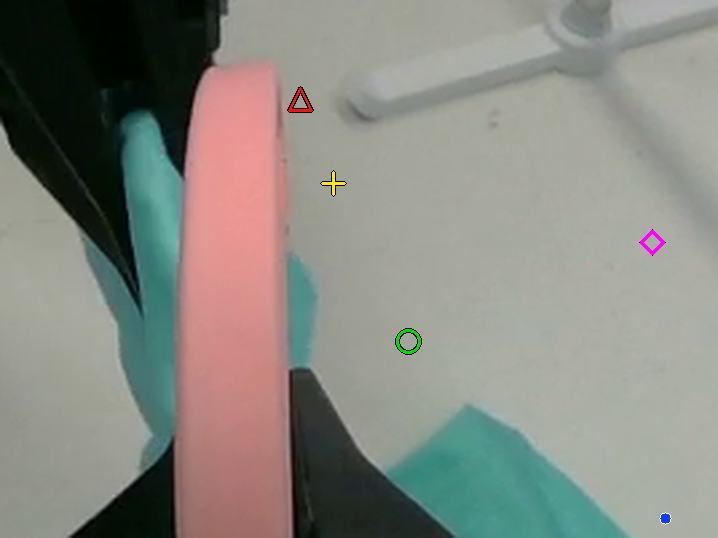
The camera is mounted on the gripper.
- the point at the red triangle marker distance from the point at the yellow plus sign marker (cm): 8.0
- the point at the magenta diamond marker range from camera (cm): 68.6
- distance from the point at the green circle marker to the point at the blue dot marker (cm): 16.9
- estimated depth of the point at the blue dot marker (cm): 57.4
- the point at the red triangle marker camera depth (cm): 74.3
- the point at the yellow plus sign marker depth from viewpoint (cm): 69.9
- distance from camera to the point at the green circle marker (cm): 62.9
